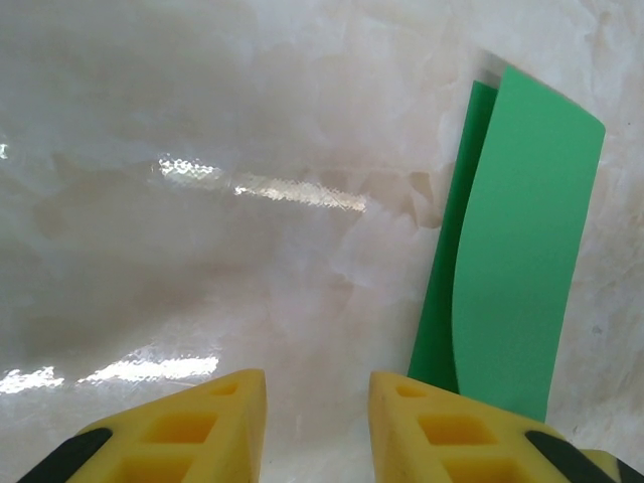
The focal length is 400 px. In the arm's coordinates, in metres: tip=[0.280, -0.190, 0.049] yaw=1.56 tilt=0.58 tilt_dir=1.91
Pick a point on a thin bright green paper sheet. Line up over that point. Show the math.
Thin bright green paper sheet: at (515, 249)
Where the gripper would land: (257, 328)
Offset right in the picture ≈ 0.122 m
Offset up in the picture ≈ 0.009 m
Picture right, in the arm's axes = (cos(yaw), sin(yaw)) = (cos(1.56), sin(1.56)) = (0.011, 1.000)
Picture up, in the arm's axes = (-sin(yaw), cos(yaw)) = (-1.000, 0.011)
Move = offset right × picture right + offset up × picture up = 0.122 × (0.011, 1.000) + 0.009 × (-1.000, 0.011) = (-0.008, 0.122) m
New position = tip + move = (0.280, -0.190) + (-0.008, 0.122) = (0.272, -0.068) m
Distance to move = √((-0.008)² + 0.122²) = 0.122 m
Lined up before the move (within 0.02 m)? 0.122 ≥ 0.02, so no
